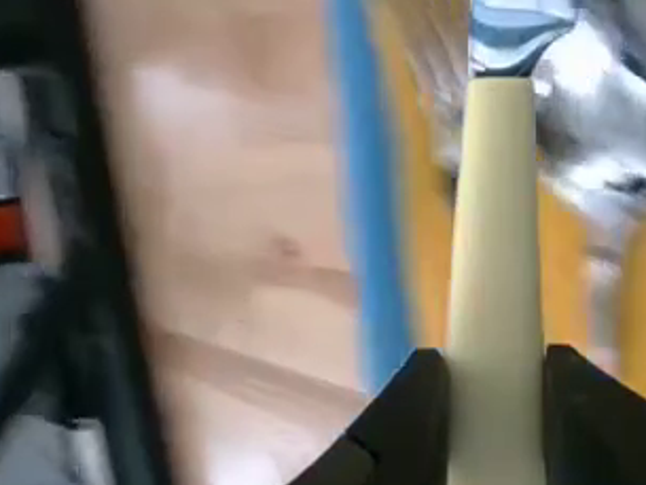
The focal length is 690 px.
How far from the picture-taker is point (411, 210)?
188 mm

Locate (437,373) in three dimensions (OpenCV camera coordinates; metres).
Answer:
(0.016, 0.018, 0.092)

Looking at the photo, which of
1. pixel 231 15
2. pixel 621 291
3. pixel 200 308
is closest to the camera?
pixel 621 291

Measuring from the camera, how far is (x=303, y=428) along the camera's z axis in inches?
11.50

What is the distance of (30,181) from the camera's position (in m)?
0.454

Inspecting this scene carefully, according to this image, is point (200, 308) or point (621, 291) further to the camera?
point (200, 308)

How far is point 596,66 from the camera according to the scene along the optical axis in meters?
0.127

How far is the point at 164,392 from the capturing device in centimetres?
40.6

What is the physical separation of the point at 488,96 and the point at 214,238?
22.9 centimetres

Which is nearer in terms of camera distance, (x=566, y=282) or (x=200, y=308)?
(x=566, y=282)

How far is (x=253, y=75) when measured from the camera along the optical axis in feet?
0.865

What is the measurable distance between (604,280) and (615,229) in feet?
0.041

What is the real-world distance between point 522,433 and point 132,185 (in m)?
0.310

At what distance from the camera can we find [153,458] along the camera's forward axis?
41.4 cm

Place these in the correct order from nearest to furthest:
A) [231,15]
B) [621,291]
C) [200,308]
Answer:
[621,291]
[231,15]
[200,308]

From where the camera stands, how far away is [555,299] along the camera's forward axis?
15.8 cm

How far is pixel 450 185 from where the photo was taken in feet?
0.583

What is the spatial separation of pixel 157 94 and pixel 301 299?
0.125 m

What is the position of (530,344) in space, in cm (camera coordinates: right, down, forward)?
(3.1, 1.5, 10.0)

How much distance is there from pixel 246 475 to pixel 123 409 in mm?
104

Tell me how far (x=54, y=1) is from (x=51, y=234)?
0.419 feet

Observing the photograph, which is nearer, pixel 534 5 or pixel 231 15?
pixel 534 5

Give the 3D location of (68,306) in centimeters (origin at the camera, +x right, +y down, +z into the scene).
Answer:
(-13.3, 3.4, 38.5)
